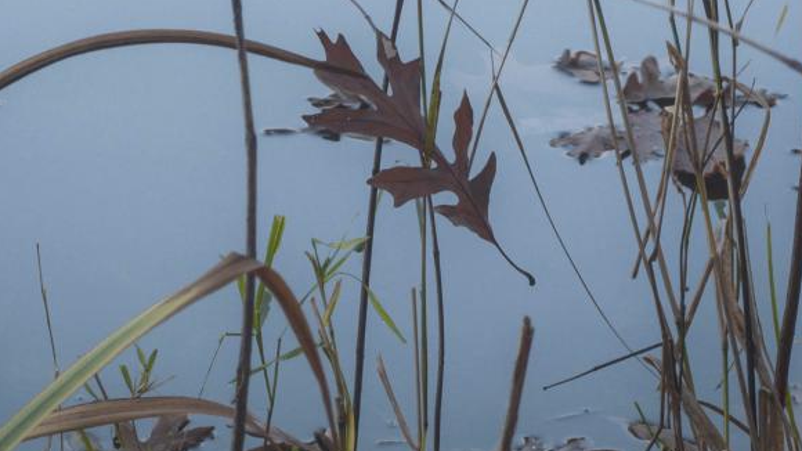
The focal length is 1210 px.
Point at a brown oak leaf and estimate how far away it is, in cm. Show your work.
Position in the image: (407, 132)
Opposite edges: (318, 35), (492, 242)
Apparent span = √((492 - 318)² + (242 - 35)²) = 270 px
Physical span ≈ 16.3 cm
Depth = focal length × physical span / apparent span = 1210 × 16.3 / 270 = 73.0 cm
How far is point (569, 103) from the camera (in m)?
1.120
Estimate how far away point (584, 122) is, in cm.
111.2
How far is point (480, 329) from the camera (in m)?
1.060
